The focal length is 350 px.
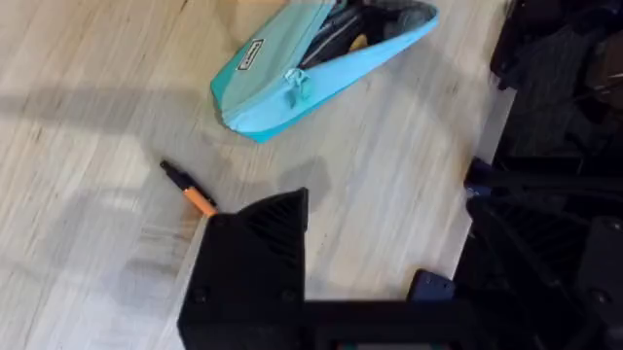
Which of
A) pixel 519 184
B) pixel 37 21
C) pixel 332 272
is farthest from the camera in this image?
pixel 519 184

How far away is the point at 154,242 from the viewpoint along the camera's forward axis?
0.328m

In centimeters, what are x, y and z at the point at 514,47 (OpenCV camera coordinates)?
(28.8, -18.4, 49.6)

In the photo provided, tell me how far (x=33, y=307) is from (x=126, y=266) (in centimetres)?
7.2

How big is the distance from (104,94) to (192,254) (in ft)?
0.535

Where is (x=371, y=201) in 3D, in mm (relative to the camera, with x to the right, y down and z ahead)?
(76, 28, 432)

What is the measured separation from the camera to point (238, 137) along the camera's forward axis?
35.7cm

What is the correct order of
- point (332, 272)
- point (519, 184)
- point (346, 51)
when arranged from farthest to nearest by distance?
point (519, 184) > point (332, 272) > point (346, 51)

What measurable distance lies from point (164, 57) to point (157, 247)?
17.5cm

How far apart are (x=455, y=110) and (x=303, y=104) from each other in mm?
257

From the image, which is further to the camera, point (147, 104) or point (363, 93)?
point (363, 93)

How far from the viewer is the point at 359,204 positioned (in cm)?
42.5

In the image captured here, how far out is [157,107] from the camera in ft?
1.063

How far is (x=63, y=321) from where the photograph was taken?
30.0 cm

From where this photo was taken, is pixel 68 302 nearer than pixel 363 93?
Yes

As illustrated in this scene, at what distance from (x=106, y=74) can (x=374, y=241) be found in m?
0.332

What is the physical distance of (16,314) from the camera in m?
0.286

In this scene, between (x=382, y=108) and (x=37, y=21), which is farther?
(x=382, y=108)

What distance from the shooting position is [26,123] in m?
0.283

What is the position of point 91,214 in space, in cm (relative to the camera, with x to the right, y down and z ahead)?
(-18.7, 3.1, 30.5)

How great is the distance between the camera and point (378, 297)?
0.443m

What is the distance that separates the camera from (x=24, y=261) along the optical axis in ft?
0.940

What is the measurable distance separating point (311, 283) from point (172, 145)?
211mm
